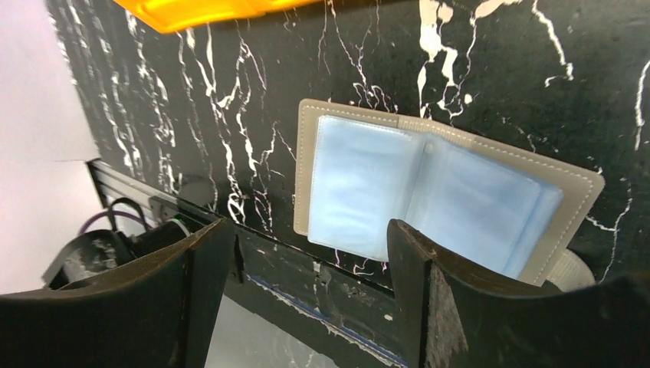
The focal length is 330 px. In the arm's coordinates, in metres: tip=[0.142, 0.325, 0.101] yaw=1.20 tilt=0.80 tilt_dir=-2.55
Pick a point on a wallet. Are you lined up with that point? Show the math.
Wallet: at (430, 195)
Where the gripper would land if it went straight down: (386, 177)
Offset right in the picture ≈ 0.024 m
Offset up in the picture ≈ -0.008 m
Picture right, in the arm's axes = (cos(yaw), sin(yaw)) = (cos(1.20), sin(1.20)) = (0.362, 0.932)
Picture up, in the arm's axes = (-sin(yaw), cos(yaw)) = (-0.932, 0.362)
Move = offset right · picture right + offset up · picture up = 0.024 · (0.362, 0.932) + (-0.008) · (-0.932, 0.362) = (0.016, 0.019) m
New position = tip + move = (0.142, 0.325) + (0.016, 0.019) = (0.158, 0.344) m
Distance to move = √(0.016² + 0.019²) = 0.025 m
Lined up (within 0.02 m)? 0.025 ≥ 0.02, so no
